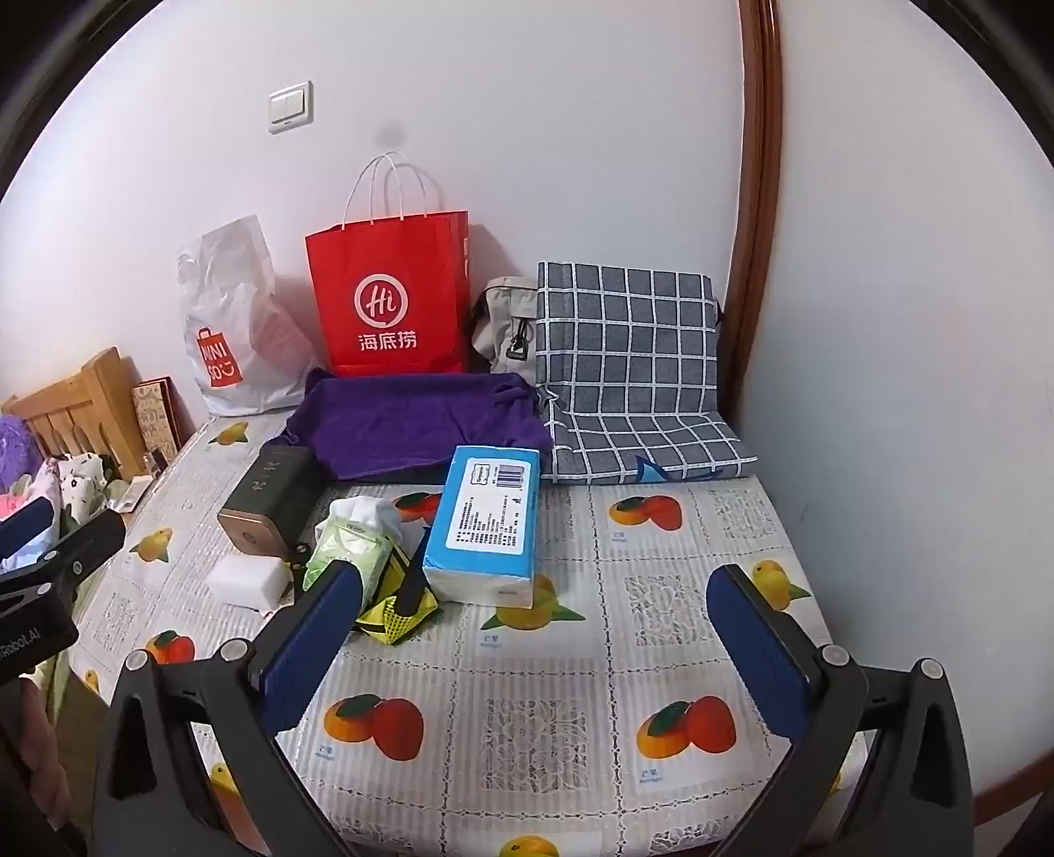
1. Direction check: does moving the white sponge block at (243, 581) to the grey bag at (502, 337) mean going left or right in the image?
right
2. Moving the white sponge block at (243, 581) so it sits at the purple towel at (389, 426): farther from the camera, or closer to the camera?
farther
3. Is the 20 centimetres opening of the gripper too small for the blue tissue pack? Answer yes or no.
no
